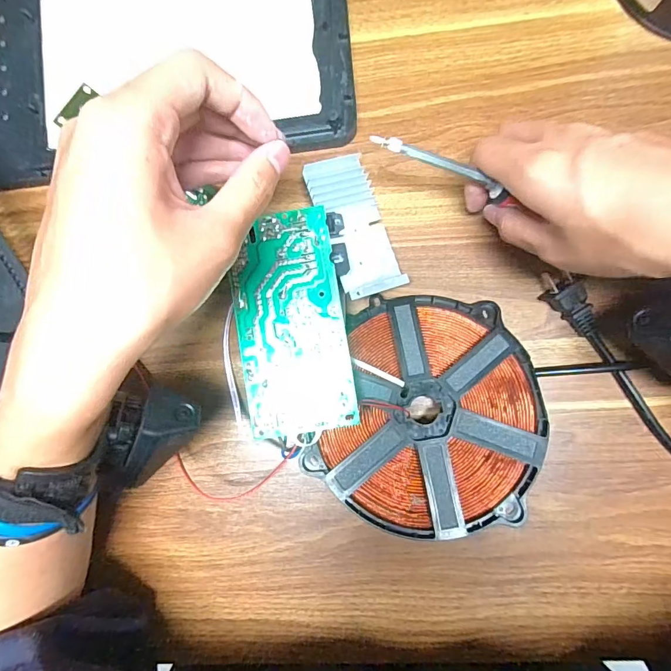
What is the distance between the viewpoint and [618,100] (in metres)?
0.313

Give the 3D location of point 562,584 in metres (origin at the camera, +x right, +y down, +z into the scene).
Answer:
(0.157, 0.173, 0.288)

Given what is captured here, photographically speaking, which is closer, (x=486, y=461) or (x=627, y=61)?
(x=486, y=461)

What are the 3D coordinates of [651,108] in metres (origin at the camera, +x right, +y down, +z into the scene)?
(0.235, -0.169, 0.310)

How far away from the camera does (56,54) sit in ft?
1.162

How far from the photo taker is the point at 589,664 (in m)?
0.283

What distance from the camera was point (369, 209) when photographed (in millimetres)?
306

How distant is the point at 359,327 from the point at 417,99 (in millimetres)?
184

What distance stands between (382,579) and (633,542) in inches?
6.89

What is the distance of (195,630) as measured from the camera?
1.013 ft

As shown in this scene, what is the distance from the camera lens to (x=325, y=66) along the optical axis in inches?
12.69

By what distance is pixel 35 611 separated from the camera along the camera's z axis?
230mm

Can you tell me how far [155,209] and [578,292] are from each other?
0.886ft

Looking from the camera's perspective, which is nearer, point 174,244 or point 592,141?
point 174,244

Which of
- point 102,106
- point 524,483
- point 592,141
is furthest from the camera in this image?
point 524,483

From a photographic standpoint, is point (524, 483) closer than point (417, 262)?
Yes

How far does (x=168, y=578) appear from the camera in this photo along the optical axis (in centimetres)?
31.3

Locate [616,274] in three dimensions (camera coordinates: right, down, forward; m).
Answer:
(0.142, -0.031, 0.210)

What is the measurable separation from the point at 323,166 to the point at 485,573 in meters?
0.313

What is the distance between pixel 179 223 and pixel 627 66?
1.169 feet

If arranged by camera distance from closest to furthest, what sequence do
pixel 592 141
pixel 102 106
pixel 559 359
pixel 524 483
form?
pixel 102 106, pixel 592 141, pixel 524 483, pixel 559 359

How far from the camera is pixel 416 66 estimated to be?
0.324 metres

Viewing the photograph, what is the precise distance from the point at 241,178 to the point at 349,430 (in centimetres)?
17.7
